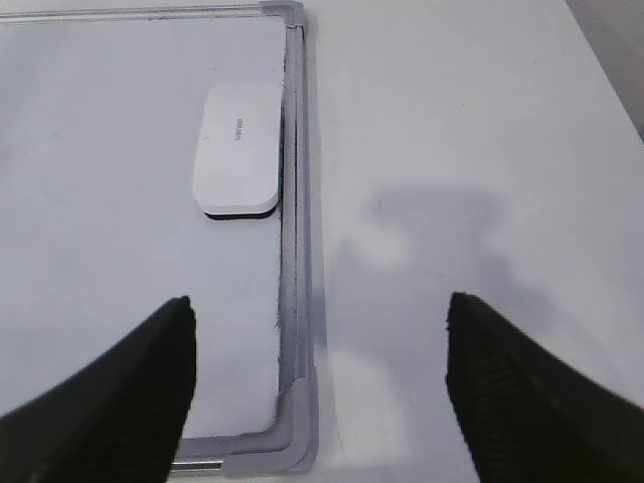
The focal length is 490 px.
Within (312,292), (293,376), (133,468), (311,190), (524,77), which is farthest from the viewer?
(524,77)

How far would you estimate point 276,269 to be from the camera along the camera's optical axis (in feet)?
1.117

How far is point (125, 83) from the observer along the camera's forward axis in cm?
46.4

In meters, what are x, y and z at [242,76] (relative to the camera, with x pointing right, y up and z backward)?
(-0.078, 0.138, -0.468)

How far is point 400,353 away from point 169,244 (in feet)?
0.589

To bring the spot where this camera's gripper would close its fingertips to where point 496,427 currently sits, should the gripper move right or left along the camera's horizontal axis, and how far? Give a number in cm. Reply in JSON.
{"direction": "right", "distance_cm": 3.3}

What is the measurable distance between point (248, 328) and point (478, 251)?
17.4 cm

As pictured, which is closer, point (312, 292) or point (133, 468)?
point (133, 468)

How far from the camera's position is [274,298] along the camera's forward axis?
12.87 inches

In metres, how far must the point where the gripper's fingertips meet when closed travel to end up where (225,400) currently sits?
0.193

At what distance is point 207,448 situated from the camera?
0.885 feet

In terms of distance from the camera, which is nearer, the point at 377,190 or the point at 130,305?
the point at 130,305

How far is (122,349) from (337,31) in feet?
1.599

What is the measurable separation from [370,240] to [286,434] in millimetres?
149

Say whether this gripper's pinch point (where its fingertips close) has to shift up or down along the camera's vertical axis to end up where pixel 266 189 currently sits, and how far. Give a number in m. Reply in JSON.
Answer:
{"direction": "up", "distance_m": 0.049}

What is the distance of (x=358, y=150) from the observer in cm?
42.1

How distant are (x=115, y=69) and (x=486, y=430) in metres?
0.482

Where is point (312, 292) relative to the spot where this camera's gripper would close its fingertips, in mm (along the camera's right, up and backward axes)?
(-7, -23, -221)

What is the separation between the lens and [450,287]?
34.4cm

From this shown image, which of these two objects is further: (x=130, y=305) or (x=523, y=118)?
(x=523, y=118)

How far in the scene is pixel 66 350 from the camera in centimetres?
31.2

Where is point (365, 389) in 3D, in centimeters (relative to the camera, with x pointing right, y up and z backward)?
(2.5, -10.2, -30.3)

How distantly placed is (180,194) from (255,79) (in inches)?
5.74

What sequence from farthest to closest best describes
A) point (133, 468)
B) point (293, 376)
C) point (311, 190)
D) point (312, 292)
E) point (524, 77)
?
point (524, 77) → point (311, 190) → point (312, 292) → point (293, 376) → point (133, 468)

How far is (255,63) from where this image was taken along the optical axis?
0.479 meters

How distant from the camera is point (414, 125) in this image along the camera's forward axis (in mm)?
438

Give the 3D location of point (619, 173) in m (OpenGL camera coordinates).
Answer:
(0.239, 0.040, -0.404)
